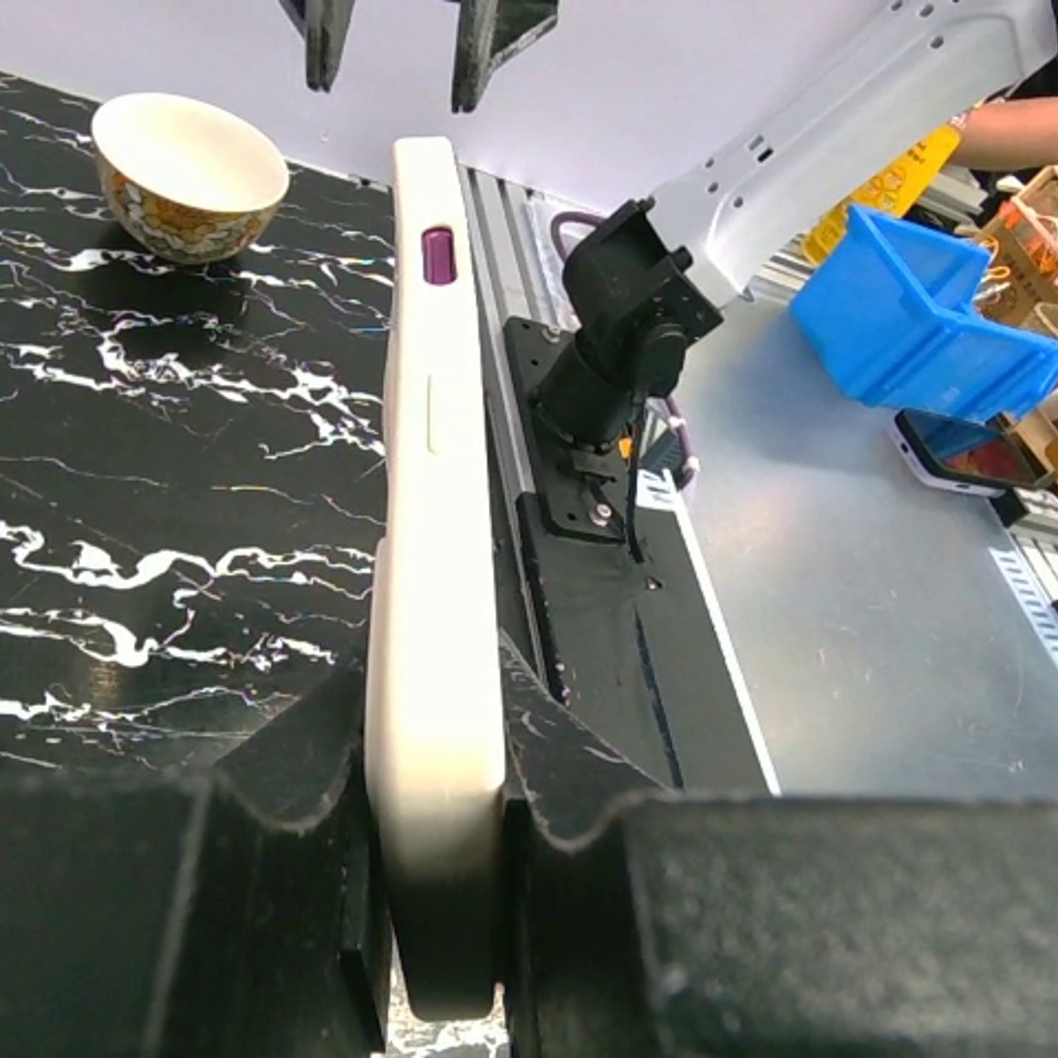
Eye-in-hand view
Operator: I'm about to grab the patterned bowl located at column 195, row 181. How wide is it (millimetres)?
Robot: 110 millimeters.
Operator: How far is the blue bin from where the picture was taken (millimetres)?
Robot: 756 millimeters.
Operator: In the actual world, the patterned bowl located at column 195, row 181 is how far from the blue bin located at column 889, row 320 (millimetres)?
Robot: 590 millimeters.
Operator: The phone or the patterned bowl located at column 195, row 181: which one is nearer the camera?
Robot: The patterned bowl.
